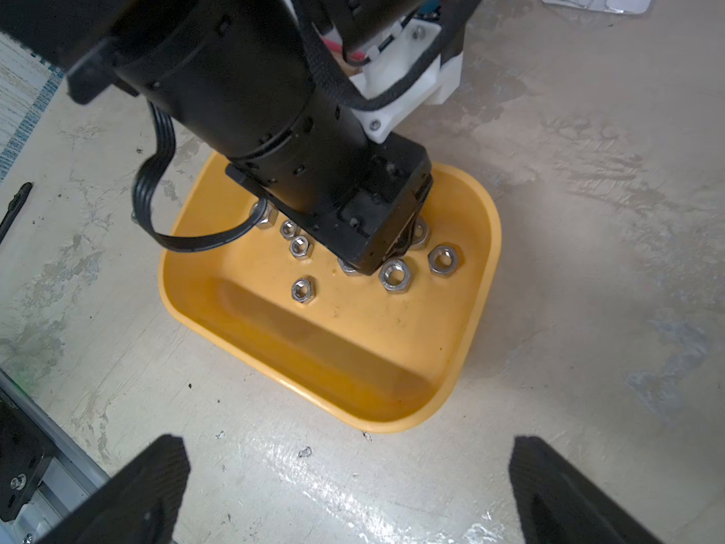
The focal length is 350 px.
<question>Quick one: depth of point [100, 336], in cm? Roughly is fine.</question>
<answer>37 centimeters</answer>
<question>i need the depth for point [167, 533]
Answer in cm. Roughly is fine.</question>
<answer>9 centimeters</answer>
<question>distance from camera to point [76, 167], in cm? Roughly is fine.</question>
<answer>45 centimeters</answer>
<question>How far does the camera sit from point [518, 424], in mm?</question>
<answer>243 millimeters</answer>
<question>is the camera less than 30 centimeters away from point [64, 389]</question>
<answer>nope</answer>
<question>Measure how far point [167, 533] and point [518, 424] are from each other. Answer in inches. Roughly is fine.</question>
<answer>9 inches</answer>
